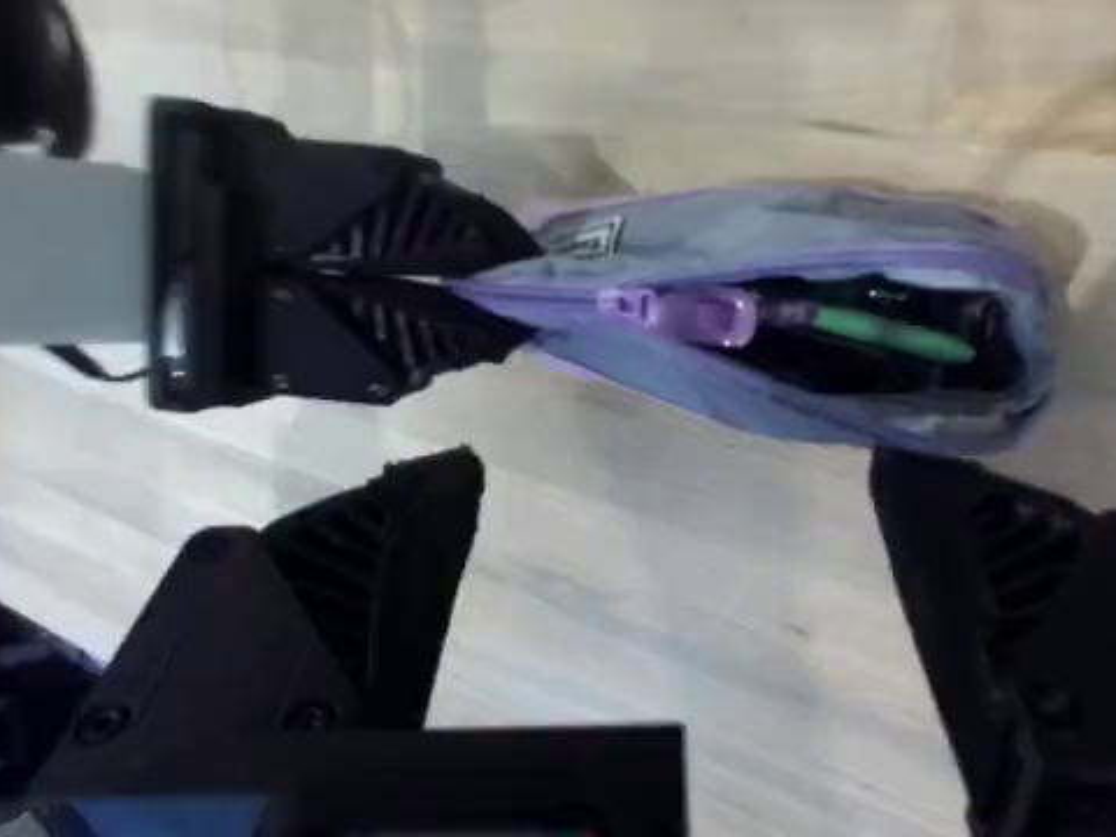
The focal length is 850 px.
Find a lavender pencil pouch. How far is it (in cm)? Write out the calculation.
Pixel: (724, 259)
Opposite edges: (468, 280), (1052, 335)
Apparent size = √((1052 − 468)² + (335 − 280)²) = 587 px
Real size ≈ 19.1 cm
Distance from the camera = focal length × real size / apparent size = 850 × 19.1 / 587 = 27.7 cm
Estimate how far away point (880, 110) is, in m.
0.311
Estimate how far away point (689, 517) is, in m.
0.386
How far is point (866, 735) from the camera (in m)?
0.369
